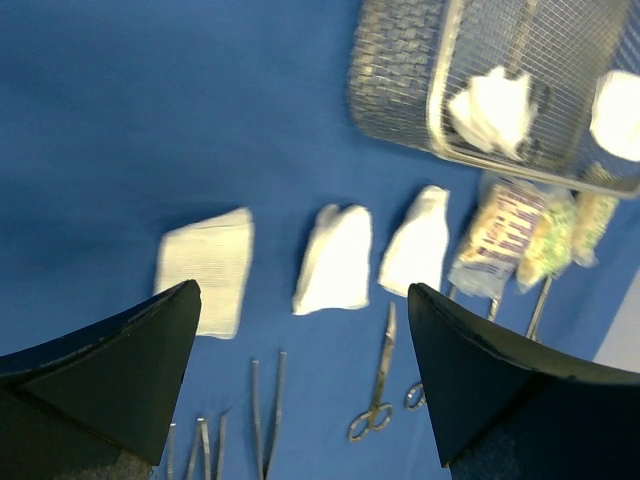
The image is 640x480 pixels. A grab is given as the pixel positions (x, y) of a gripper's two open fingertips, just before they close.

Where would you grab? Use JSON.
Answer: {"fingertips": [[282, 267], [372, 253]]}

